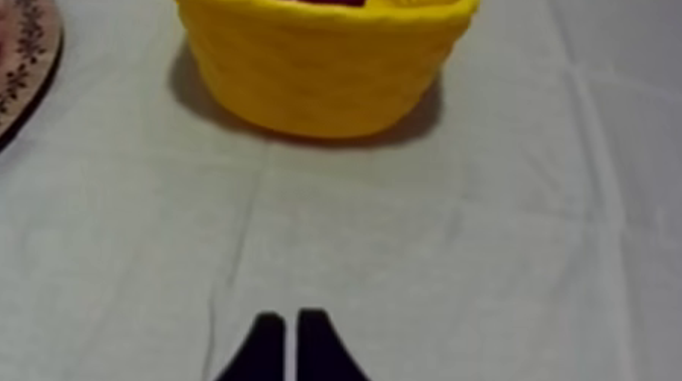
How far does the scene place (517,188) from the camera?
0.364 meters

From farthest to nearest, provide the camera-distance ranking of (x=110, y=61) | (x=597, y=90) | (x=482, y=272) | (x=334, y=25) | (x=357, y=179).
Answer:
(x=597, y=90)
(x=110, y=61)
(x=357, y=179)
(x=482, y=272)
(x=334, y=25)

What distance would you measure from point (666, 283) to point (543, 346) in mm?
110

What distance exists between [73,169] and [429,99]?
239 mm

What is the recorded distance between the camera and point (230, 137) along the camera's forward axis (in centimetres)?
35.7

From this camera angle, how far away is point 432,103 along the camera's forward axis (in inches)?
15.88

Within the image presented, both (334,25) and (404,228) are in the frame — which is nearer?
(334,25)

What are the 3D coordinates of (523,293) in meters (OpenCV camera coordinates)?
(0.101, 0.057, 0.314)

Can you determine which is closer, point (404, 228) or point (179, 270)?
point (179, 270)

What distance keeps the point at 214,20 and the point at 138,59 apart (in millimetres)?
129

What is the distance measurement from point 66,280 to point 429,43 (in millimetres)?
226

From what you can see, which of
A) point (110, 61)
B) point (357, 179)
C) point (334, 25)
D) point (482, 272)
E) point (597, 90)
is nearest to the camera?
point (334, 25)

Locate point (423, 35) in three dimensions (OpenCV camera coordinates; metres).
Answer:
(0.043, -0.080, 0.296)

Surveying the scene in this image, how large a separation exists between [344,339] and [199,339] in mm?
70

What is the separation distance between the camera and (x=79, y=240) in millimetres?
295

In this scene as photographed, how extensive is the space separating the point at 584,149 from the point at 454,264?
154 millimetres

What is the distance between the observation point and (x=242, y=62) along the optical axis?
0.315 metres

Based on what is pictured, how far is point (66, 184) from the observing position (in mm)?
317

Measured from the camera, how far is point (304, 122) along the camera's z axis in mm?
349

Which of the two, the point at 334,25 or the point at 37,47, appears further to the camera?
the point at 37,47

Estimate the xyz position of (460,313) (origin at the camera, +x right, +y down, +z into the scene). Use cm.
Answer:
(6.3, 6.4, 30.1)

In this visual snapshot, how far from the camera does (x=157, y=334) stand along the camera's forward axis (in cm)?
26.8

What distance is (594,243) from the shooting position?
344 millimetres
